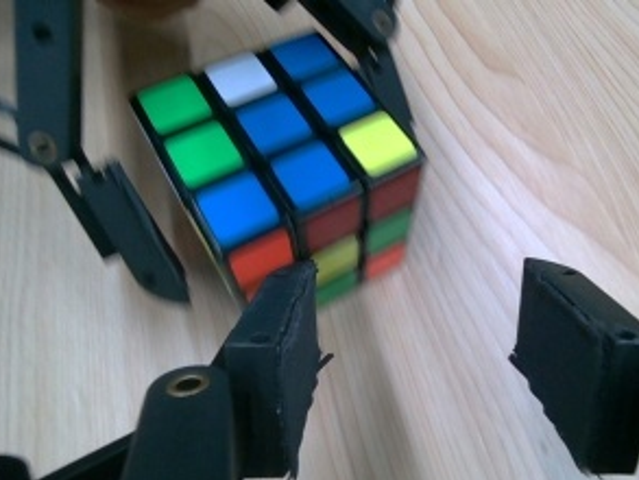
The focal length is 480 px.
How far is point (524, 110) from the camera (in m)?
0.20
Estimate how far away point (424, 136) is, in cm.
19.3
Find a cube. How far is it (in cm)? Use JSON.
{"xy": [291, 158], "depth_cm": 9.4}
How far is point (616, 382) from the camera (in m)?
0.07
